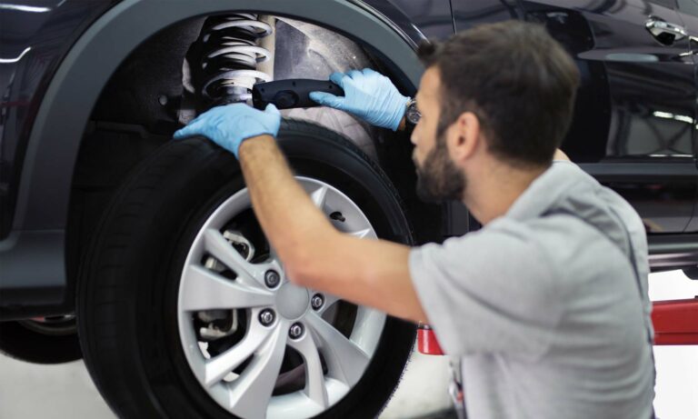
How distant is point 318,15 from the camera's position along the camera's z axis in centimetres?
160

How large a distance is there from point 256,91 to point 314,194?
1.07ft

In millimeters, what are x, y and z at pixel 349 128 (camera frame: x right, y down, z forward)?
(1, -235, 1971)

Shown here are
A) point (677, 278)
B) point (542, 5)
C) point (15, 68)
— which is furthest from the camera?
point (677, 278)

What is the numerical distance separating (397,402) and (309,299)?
3.09ft

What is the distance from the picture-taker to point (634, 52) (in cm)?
205

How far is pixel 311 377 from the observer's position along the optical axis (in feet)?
5.08

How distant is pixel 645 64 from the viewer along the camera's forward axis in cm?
207

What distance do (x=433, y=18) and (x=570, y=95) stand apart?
0.81 metres

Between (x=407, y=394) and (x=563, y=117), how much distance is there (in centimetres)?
154

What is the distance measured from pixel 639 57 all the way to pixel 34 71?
1.67m

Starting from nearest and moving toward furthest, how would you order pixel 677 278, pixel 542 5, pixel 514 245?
pixel 514 245 → pixel 542 5 → pixel 677 278

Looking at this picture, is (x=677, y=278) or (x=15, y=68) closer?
(x=15, y=68)

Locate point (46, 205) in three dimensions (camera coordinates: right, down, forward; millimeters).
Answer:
(-612, -7, 1376)

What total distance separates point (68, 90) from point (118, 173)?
32 centimetres

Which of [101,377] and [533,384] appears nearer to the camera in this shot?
[533,384]

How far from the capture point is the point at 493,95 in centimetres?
101

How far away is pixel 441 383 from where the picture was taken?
2.47 meters

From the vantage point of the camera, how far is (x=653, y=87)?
2086 millimetres

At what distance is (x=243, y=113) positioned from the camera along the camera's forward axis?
4.62 ft

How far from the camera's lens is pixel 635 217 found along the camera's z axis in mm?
1167

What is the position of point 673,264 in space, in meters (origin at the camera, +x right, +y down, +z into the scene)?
(1.09, 0.19, 2.29)
